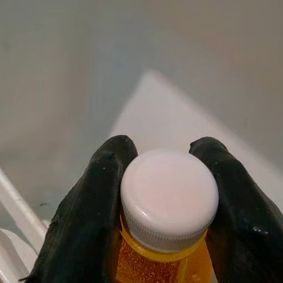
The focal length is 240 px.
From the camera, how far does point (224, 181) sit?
2.66 inches

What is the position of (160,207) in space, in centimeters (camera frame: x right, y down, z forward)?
(0.5, 1.7, 6.1)

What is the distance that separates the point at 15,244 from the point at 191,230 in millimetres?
225

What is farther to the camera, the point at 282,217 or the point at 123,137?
the point at 123,137

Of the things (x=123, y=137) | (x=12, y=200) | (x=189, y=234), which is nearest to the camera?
(x=189, y=234)

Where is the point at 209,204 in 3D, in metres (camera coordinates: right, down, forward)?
(0.018, 0.017, 0.064)

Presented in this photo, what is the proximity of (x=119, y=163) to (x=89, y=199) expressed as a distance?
1.7cm

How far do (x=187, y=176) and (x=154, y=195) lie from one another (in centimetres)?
1.2

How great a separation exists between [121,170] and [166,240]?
0.94 inches

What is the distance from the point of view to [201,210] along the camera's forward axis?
0.062 metres

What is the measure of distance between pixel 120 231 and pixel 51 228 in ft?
0.060

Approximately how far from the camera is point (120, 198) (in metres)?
0.067

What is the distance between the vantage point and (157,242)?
6.2cm

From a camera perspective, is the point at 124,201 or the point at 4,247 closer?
the point at 124,201

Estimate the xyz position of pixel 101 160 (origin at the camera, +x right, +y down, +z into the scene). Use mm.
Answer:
(-12, 6, 74)

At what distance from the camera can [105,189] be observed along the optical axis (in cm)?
6.4

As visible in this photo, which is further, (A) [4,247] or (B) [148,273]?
(A) [4,247]

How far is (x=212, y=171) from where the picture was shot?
0.073m

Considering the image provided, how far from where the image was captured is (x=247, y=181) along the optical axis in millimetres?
67

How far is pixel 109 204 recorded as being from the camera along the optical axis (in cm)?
6.1

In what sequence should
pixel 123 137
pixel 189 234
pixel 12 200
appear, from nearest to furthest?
pixel 189 234
pixel 123 137
pixel 12 200

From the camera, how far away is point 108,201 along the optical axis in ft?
0.203
